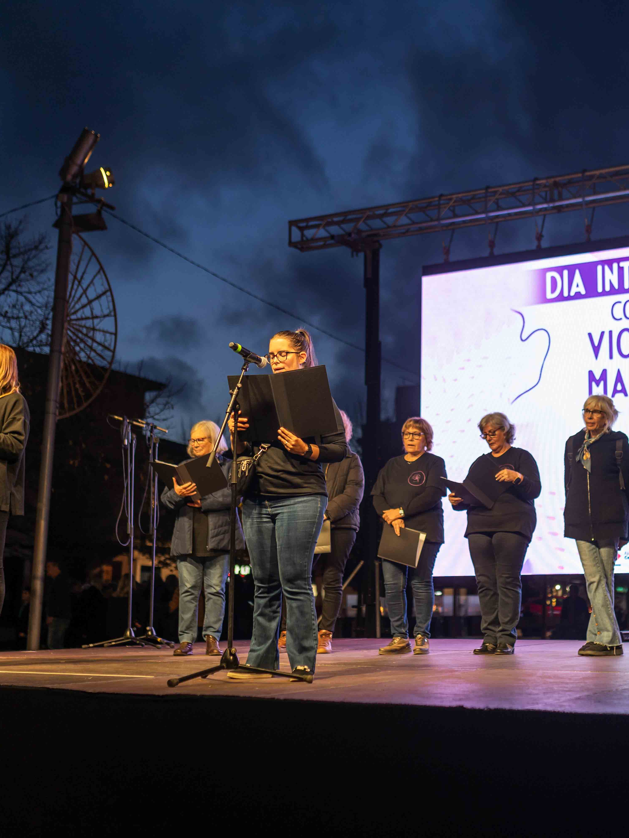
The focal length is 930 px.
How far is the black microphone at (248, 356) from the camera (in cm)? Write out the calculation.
Edge pixels: (228, 344), (268, 364)
Physical size across the line of sight ~ 15.3 cm
Size in the image = sqrt((268 - 228)**2 + (364 - 344)**2) = 45 px
Depth = focal length * physical size / size in the image = 930 * 15.3 / 45 = 316.2 cm
